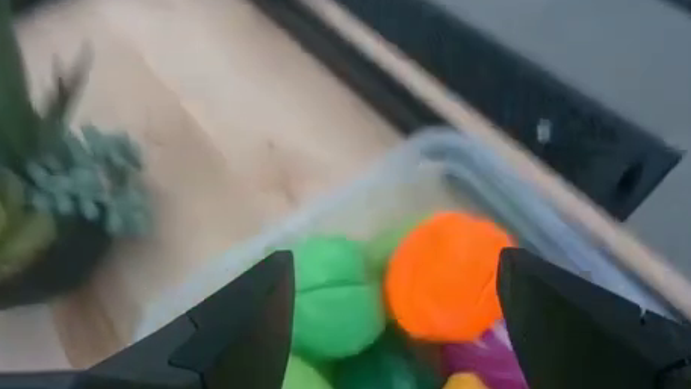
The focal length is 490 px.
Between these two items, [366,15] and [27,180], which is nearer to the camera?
[27,180]

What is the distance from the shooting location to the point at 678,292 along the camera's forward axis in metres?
0.239

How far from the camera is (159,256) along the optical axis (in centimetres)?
28.7

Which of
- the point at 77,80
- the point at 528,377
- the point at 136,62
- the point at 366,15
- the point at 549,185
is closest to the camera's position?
the point at 528,377

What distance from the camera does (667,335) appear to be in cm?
6.5

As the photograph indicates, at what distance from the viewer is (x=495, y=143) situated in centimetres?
29.5

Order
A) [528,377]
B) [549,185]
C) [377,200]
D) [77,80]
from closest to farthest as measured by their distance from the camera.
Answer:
1. [528,377]
2. [377,200]
3. [77,80]
4. [549,185]

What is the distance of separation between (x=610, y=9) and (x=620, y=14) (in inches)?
1.38

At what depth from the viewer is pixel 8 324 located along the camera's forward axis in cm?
27.6

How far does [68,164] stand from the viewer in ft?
0.798

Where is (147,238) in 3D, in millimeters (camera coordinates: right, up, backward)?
(-118, -26, -295)

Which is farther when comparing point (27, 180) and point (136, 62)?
point (136, 62)

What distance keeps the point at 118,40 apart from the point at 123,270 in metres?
0.201

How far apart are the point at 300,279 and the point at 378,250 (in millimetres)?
36

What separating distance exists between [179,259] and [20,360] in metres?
0.096

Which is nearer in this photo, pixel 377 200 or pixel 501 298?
pixel 501 298

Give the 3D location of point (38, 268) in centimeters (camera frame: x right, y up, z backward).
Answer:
(-14.7, -3.6, -23.6)

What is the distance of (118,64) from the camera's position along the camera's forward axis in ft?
1.221

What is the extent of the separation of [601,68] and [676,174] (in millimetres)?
383

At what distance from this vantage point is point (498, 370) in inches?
7.31

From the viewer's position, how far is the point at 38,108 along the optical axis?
0.768ft

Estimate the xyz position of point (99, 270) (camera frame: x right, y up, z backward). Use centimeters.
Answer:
(-14.3, -4.4, -28.7)

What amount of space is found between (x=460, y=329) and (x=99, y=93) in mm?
312
